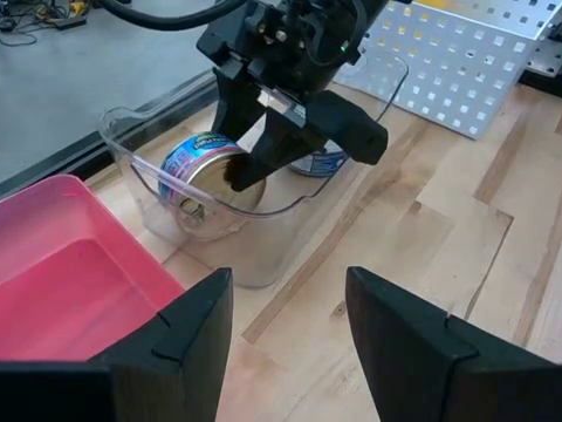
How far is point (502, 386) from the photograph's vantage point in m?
0.05

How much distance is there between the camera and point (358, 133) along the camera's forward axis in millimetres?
250

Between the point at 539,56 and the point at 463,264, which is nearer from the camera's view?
the point at 463,264

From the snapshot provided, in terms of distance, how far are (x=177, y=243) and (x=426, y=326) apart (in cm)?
28.8

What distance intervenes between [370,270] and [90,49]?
8.253 feet

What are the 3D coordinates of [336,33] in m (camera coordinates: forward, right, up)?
(0.253, 0.036, 0.117)

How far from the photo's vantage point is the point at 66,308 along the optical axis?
0.28 metres

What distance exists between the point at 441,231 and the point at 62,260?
1.132 feet

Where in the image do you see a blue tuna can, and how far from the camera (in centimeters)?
(201, 168), 27.9 centimeters

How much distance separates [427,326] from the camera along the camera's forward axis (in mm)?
71

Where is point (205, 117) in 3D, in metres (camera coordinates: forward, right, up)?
(0.458, -0.092, 0.113)

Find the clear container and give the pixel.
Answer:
(230, 223)

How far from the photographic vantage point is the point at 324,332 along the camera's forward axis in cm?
29.2

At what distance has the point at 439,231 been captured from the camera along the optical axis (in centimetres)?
36.9

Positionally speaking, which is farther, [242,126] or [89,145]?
[89,145]

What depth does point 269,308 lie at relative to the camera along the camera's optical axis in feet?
0.99

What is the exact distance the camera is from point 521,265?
35.1 centimetres

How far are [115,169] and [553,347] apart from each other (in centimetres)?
42.0

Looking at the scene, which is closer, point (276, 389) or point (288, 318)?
point (276, 389)
